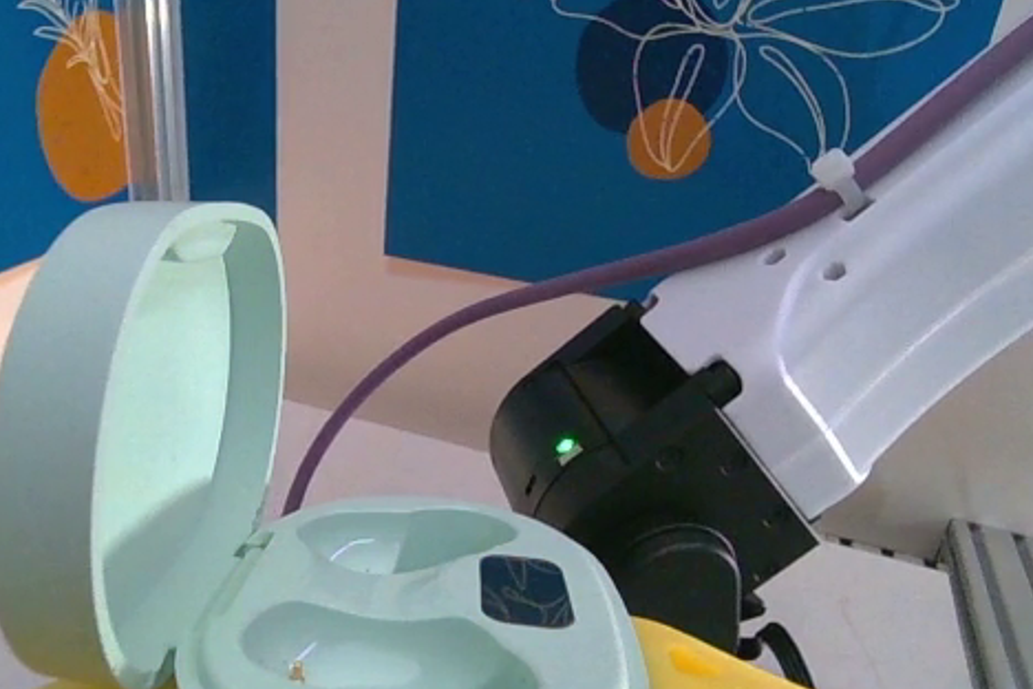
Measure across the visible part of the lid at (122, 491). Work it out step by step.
Real size ≈ 3.7 cm
Edges: (93, 682), (167, 204)
Apparent size = sqrt((167 - 93)^2 + (682 - 204)^2) = 484 px
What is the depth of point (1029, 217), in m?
0.200
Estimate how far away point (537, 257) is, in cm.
73.0
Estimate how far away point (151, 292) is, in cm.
8.2
